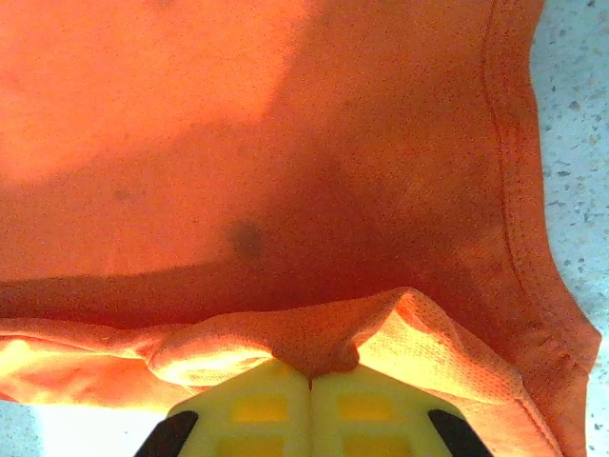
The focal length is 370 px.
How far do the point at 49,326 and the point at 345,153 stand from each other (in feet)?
0.782

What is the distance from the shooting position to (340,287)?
186 millimetres

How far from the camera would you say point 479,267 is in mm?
158

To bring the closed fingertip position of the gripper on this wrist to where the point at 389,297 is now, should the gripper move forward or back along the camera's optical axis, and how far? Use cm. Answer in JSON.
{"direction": "forward", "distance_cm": 2.6}

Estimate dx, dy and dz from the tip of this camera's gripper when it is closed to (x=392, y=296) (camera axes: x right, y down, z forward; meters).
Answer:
(0.026, -0.014, 0.027)

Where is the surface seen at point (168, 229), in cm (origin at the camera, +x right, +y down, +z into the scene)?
(-8.1, -0.1, 22.1)

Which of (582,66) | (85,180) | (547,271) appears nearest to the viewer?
(582,66)

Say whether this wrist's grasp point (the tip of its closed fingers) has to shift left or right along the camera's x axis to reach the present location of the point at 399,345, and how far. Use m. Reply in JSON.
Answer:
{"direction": "right", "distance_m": 0.034}

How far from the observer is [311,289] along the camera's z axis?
0.192 meters

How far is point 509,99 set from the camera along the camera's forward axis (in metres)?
0.139

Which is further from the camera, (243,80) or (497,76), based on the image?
(243,80)

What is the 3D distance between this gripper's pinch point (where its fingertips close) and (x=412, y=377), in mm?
77

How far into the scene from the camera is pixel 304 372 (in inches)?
3.05

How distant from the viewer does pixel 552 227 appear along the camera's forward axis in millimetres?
146

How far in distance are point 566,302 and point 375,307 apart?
92 mm

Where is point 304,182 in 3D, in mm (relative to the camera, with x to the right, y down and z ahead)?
(0, -24, 180)

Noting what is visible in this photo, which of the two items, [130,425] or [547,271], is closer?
[547,271]

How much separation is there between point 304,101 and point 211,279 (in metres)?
0.113

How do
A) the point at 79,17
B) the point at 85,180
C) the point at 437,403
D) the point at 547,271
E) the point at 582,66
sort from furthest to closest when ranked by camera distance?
1. the point at 85,180
2. the point at 79,17
3. the point at 547,271
4. the point at 582,66
5. the point at 437,403

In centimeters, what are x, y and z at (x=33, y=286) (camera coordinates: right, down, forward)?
(-20.9, 4.1, 28.3)

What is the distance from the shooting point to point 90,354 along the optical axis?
9.71 inches

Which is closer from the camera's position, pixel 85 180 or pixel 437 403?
pixel 437 403

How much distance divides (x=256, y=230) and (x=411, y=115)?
0.095m

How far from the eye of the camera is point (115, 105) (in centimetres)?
21.2

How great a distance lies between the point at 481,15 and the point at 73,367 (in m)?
0.318

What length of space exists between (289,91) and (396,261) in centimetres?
9.2

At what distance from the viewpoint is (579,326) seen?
0.148 metres
